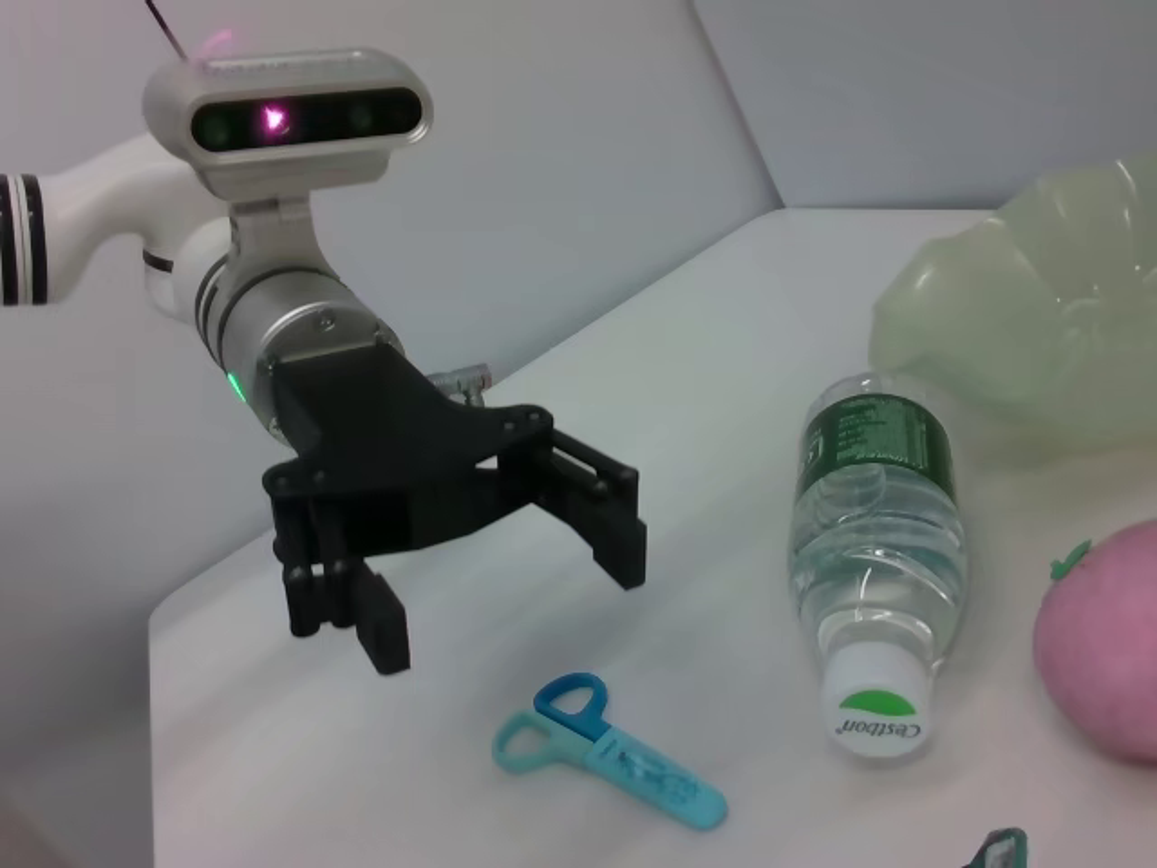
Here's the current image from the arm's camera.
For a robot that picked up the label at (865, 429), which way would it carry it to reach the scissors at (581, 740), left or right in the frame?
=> left
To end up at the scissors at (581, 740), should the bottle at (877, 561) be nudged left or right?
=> left
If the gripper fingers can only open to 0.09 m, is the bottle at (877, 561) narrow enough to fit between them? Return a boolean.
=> true
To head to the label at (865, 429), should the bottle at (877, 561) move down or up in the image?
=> up
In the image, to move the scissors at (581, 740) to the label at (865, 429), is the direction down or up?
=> up
